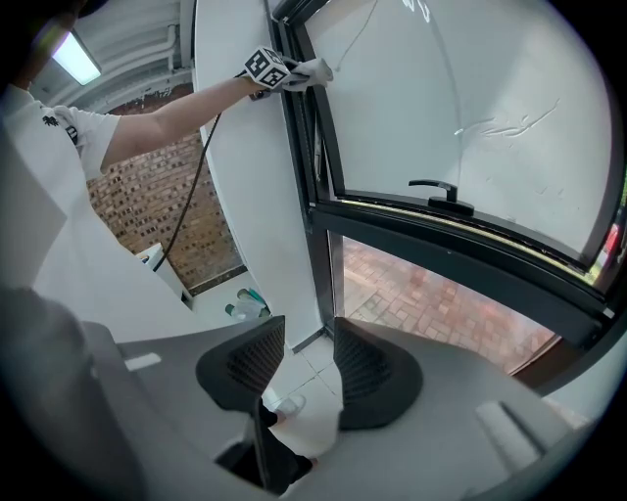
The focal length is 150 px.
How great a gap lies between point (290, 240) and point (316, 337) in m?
0.738

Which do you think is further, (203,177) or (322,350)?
(203,177)

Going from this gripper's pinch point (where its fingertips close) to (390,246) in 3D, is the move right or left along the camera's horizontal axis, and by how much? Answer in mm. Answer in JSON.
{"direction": "right", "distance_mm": 194}

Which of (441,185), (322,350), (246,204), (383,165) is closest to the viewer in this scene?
(441,185)

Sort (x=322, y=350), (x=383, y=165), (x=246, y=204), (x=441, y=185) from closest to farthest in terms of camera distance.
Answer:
(x=441, y=185), (x=383, y=165), (x=246, y=204), (x=322, y=350)

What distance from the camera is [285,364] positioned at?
794mm

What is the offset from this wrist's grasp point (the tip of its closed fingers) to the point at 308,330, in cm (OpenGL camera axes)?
(-1.1, -47.5, -74.9)

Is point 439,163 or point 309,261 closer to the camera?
point 439,163

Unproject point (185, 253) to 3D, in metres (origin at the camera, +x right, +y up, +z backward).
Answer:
(-1.311, -0.080, -1.276)

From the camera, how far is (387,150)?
0.332 metres

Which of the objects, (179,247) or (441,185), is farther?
(179,247)

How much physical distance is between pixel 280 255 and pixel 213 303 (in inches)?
51.59

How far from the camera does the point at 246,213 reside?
17.45 inches

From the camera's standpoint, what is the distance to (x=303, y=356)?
82.8 centimetres

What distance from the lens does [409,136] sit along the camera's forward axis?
0.877ft

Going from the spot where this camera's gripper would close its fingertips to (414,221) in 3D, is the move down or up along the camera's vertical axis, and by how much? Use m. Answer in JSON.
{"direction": "up", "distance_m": 0.102}

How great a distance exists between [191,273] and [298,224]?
1.557 meters

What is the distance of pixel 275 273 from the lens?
58.6 centimetres

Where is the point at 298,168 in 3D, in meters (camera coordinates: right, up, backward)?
(-0.042, 0.258, -0.456)

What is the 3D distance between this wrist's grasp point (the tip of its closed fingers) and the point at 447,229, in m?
0.286

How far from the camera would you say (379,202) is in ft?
1.308

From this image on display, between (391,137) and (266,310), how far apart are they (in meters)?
1.216

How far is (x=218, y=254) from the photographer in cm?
148.6

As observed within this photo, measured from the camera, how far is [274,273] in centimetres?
58.2

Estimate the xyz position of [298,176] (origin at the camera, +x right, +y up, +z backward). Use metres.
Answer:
(-0.043, 0.237, -0.472)

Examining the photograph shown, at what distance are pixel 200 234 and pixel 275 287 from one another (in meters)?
1.245

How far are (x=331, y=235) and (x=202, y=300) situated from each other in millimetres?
1627
